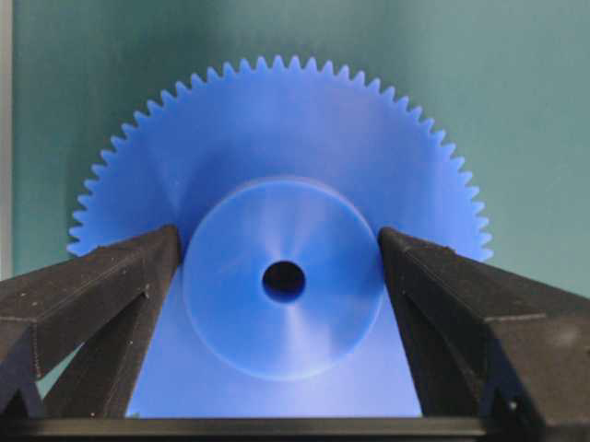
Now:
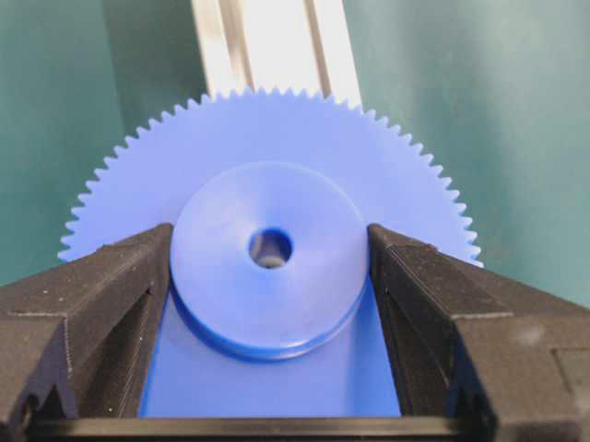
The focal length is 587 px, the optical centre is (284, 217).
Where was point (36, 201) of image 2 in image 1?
out of view
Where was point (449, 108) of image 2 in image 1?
out of view
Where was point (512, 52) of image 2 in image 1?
out of view
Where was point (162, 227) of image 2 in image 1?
moved
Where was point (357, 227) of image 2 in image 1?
moved
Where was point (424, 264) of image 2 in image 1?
on the gripper
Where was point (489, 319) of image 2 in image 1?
on the gripper
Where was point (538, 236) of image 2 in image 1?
out of view
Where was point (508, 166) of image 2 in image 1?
out of view
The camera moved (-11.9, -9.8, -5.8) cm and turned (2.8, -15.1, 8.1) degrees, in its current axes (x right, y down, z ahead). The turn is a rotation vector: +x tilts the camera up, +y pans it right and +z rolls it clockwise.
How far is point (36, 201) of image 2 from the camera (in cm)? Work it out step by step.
Same point in image 1: out of view, so can't triangulate
Estimated depth: about 26.9 cm
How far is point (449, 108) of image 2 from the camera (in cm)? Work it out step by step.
Same point in image 1: out of view, so can't triangulate
Estimated depth: about 23.5 cm
